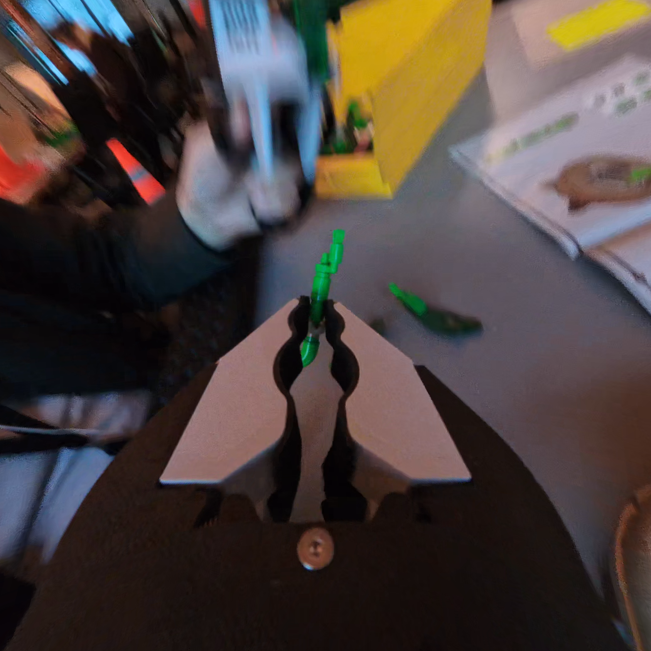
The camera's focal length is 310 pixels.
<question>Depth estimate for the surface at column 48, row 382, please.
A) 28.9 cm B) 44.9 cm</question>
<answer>A</answer>
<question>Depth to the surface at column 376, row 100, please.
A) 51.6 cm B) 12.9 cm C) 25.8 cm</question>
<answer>C</answer>
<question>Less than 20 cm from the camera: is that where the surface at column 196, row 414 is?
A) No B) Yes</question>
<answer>B</answer>
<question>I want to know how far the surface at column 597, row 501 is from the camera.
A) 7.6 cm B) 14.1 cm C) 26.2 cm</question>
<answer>B</answer>
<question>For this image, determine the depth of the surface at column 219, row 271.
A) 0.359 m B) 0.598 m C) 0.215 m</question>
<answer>A</answer>
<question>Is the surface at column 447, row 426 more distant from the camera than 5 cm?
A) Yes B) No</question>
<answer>A</answer>
